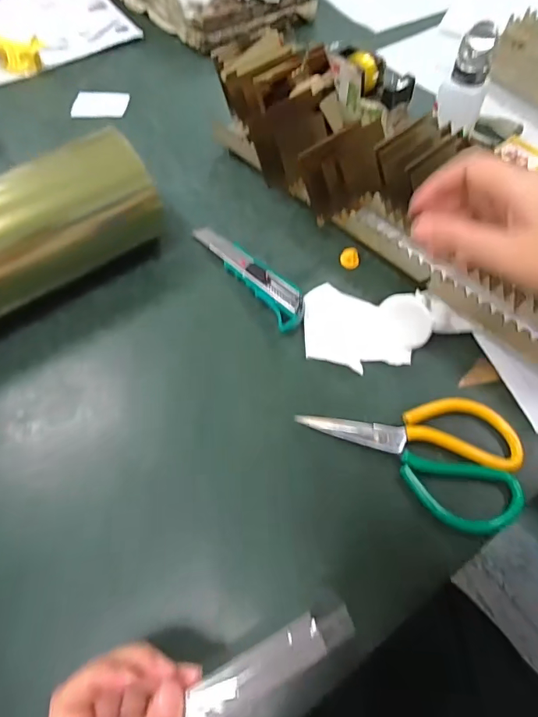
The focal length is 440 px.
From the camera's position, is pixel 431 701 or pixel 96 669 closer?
pixel 96 669

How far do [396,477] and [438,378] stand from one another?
0.361ft

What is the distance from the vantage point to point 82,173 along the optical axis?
416mm

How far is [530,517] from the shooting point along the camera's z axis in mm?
1049

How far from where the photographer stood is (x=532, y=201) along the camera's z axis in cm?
22.6

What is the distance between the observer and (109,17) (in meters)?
0.741

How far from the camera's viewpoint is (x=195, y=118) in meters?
0.610

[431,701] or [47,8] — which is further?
[47,8]

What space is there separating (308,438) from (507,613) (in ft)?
2.887

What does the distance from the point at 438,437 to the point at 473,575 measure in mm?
788

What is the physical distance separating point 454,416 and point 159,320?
0.306 m

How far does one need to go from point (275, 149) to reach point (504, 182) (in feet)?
0.952

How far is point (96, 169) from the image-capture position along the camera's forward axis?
41.6cm

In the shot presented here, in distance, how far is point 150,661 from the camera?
263 millimetres

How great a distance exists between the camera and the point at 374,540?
0.373m

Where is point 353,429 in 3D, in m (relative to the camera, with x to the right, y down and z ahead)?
(0.075, 0.058, 0.393)

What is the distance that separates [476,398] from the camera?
1.371 ft

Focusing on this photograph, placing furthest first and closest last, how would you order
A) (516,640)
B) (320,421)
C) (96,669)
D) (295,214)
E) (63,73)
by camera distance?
(516,640), (63,73), (295,214), (320,421), (96,669)

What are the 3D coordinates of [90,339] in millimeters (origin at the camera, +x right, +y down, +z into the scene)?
(-181, -24, 450)

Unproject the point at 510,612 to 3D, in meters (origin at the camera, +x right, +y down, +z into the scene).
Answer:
(0.511, 0.523, 0.980)

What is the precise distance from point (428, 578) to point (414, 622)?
0.113 metres

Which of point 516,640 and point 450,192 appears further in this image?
point 516,640

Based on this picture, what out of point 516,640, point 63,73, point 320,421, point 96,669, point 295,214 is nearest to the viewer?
point 96,669
